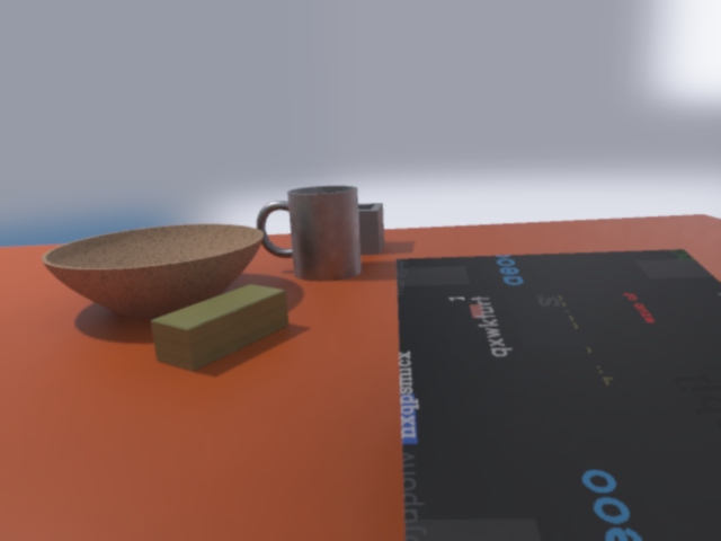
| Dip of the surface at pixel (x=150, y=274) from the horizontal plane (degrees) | 65 |
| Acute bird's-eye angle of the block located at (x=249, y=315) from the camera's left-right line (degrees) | 56 |
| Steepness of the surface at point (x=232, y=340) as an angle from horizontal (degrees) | 90 |
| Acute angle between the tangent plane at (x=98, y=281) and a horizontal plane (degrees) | 60 |
